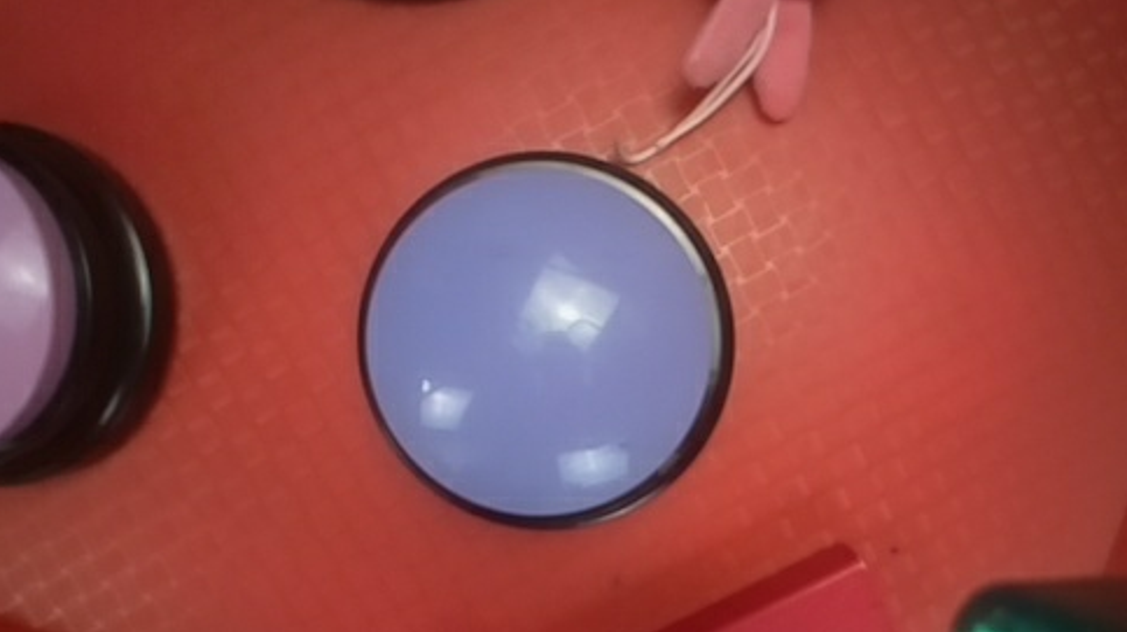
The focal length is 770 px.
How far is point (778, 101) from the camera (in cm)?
17.2
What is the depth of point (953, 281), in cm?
18.8
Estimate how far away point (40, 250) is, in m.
0.15
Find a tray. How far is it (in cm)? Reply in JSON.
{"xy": [1013, 253], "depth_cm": 18.8}
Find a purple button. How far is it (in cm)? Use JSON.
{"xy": [547, 311], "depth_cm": 15.1}
